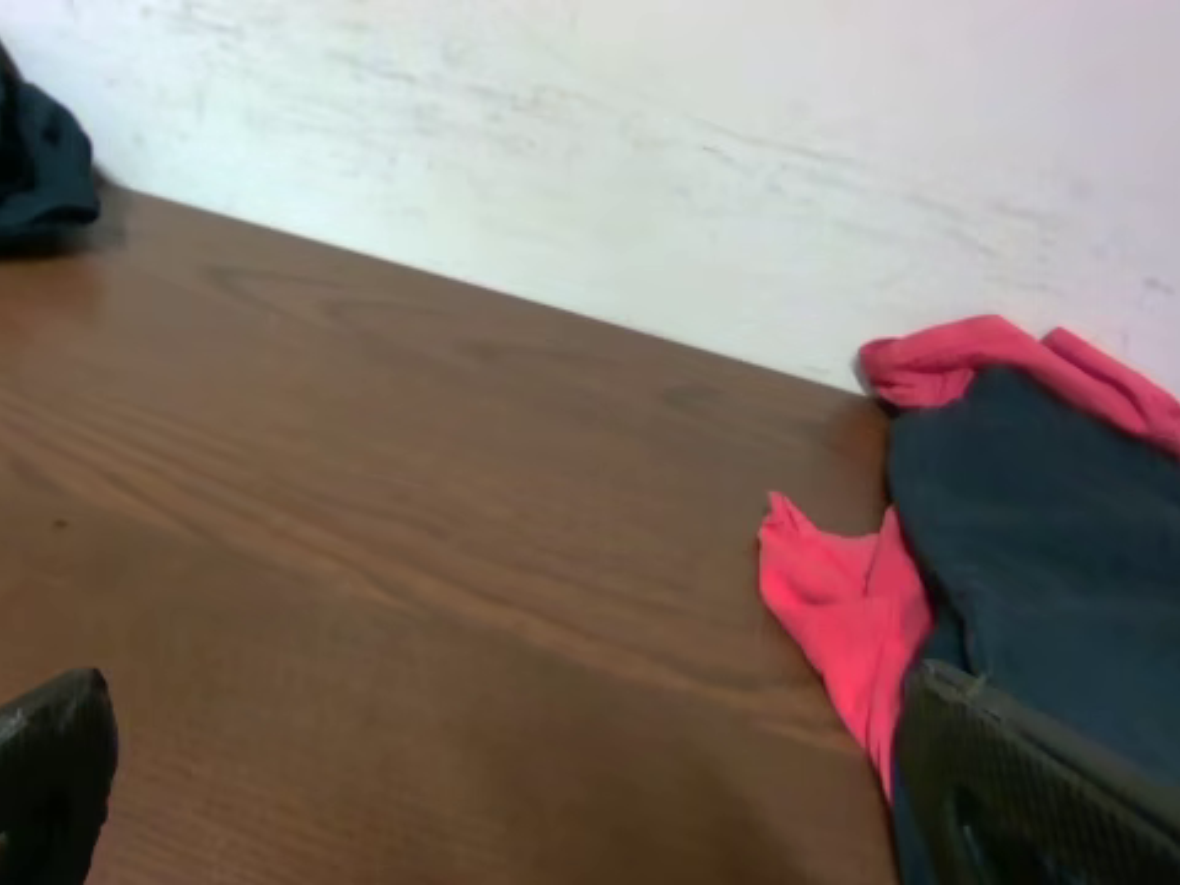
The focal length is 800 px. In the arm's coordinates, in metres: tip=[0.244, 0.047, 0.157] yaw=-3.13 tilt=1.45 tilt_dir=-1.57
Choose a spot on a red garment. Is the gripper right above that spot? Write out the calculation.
Red garment: at (837, 581)
Going straight down, the gripper lands: below the picture
Error right in the picture ≈ 0.186 m
Error up in the picture ≈ 0.230 m
Picture right, in the arm's axes = (cos(yaw), sin(yaw)) = (cos(-3.13), sin(-3.13)) = (-1.000, -0.012)
Picture up, in the arm's axes = (-sin(yaw), cos(yaw)) = (0.012, -1.000)
Move = error right × picture right + error up × picture up = 0.186 × (-1.000, -0.012) + 0.230 × (0.012, -1.000) = (-0.183, -0.232) m
New position = tip + move = (0.244, 0.047) + (-0.183, -0.232) = (0.061, -0.185) m
Length of the move = √((-0.183)² + (-0.232)²) = 0.295 m
Lined up (within 0.02 m)? 0.295 ≥ 0.02, so no
